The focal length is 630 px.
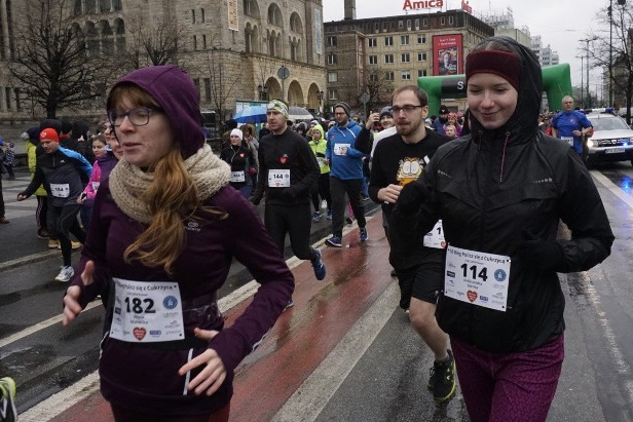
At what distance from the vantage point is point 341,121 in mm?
9154

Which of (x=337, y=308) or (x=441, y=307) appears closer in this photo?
(x=441, y=307)

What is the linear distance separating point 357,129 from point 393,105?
4.47 meters

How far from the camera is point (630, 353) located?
459 centimetres

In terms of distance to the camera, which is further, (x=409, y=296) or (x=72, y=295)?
(x=409, y=296)

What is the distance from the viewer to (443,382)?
13.2 feet

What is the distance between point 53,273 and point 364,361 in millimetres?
5466

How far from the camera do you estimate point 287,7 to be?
69.9 m

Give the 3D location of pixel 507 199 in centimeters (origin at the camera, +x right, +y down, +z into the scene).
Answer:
(69, -4, 224)

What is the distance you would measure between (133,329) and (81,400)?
2.54 metres

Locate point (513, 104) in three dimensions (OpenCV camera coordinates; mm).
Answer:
(726, -394, 2285)

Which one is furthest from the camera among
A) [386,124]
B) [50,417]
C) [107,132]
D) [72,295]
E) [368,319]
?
[386,124]

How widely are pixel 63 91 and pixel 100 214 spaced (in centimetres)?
3078

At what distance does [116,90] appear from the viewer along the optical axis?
2.10m

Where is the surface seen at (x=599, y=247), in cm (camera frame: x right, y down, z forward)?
(102, 13, 224)

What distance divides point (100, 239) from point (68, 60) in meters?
30.9

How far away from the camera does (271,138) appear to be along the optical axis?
6.96 metres

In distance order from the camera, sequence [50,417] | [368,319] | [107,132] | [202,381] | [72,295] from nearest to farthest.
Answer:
[202,381]
[72,295]
[50,417]
[368,319]
[107,132]

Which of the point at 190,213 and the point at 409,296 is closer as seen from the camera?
the point at 190,213

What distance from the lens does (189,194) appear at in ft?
6.68

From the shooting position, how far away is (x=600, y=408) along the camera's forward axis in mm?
3751

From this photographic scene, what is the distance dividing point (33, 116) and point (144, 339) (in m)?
56.8

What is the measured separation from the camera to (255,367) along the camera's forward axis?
475cm
